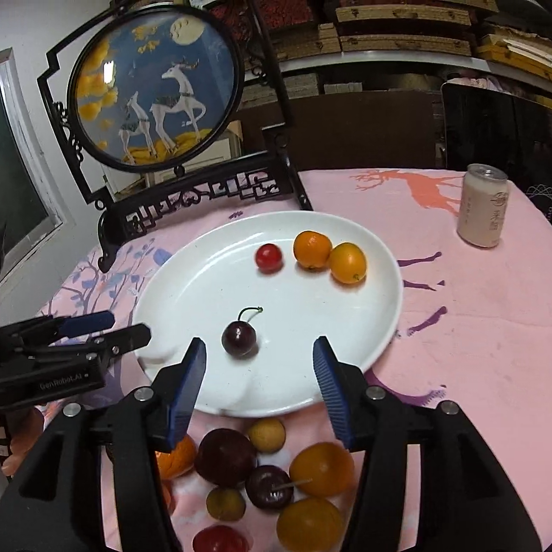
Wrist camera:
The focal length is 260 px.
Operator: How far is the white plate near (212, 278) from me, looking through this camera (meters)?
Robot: 0.302 m
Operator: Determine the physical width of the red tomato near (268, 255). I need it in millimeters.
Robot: 28 mm
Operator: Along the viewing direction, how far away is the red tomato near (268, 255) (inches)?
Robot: 10.7 in
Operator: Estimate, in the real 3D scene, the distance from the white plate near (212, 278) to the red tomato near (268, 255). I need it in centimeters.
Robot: 7.6 cm
